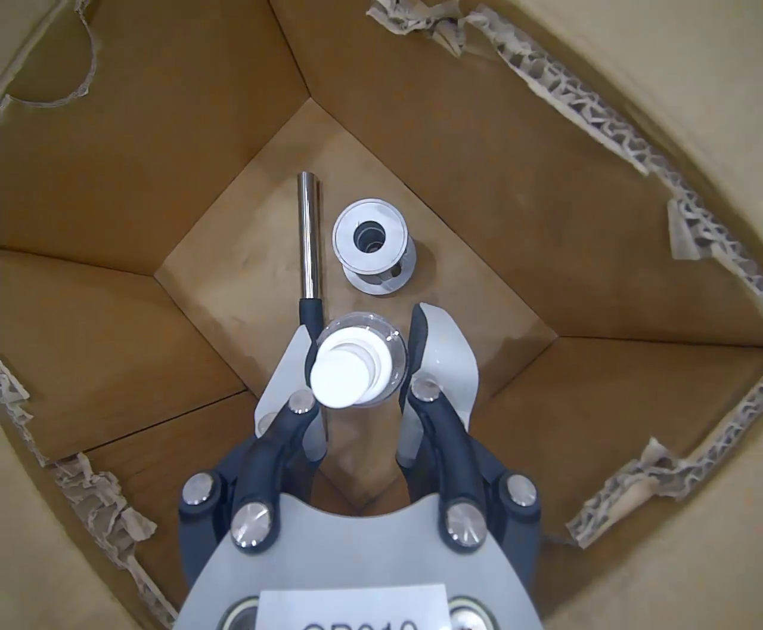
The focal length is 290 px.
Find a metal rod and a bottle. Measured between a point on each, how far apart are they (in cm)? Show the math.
Metal rod: pixel (306, 180), depth ≈ 23.4 cm
Bottle: pixel (361, 360), depth ≈ 8.8 cm
Difference in the image plane ≈ 13.4 cm
Depth difference = 23.4 - 8.8 = 14.6 cm
Total distance = √(difference in the image plane² + depth difference²) = √(13.4² + 14.6²) = 19.8 cm
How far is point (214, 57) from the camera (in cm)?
16.8
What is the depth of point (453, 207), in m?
0.195
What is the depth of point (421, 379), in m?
0.089
